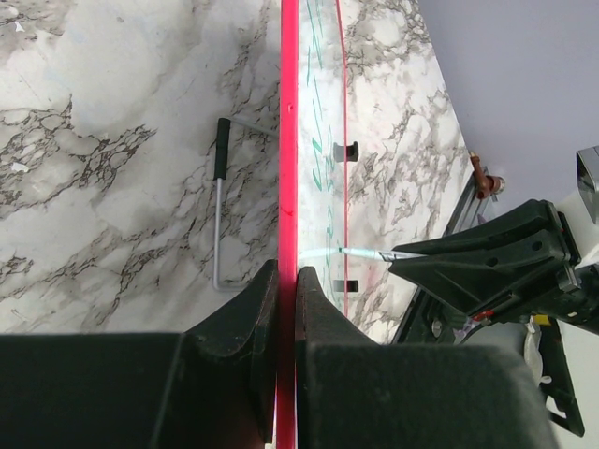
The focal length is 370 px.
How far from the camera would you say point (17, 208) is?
8.47 inches

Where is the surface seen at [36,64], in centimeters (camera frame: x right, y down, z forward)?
(-16.6, -10.3, 22.6)

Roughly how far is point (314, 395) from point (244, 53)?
0.365 meters

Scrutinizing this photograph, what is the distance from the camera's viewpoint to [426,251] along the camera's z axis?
31.2cm

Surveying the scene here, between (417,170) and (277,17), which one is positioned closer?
(277,17)

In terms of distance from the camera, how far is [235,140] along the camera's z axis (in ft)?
1.085

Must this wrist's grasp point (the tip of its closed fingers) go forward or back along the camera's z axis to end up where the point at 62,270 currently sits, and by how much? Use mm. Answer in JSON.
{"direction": "forward", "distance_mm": 80}

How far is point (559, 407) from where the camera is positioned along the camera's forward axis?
1.041 m

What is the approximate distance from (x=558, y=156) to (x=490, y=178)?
0.122 m

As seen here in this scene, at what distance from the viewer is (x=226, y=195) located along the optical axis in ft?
1.055

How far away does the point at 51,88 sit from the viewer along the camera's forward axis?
23.1cm

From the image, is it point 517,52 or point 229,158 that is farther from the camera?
point 517,52

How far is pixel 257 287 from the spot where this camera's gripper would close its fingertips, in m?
0.035

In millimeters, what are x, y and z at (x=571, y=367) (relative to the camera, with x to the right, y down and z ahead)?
(787, 404, 1059)

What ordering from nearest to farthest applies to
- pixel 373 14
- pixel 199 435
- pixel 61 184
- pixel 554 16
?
pixel 199 435 → pixel 61 184 → pixel 373 14 → pixel 554 16

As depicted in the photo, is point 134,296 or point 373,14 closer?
point 134,296

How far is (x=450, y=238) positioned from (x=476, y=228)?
2.2 cm

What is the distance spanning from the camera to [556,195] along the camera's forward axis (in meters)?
0.748

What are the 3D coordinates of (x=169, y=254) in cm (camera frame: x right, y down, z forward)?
(-10.2, 2.0, 28.1)

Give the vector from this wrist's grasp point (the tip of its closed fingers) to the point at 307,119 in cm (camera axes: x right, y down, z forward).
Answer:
(0.9, -6.8, 1.6)

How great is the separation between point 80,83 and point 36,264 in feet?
0.399

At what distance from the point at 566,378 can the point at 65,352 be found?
1.265m

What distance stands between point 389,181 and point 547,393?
36.26 inches

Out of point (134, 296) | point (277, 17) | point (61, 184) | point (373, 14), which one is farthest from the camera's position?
point (373, 14)

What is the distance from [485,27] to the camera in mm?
622

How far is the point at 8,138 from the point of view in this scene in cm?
21.4

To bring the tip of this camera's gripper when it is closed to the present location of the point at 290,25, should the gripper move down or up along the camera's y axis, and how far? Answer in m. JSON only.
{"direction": "up", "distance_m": 0.093}
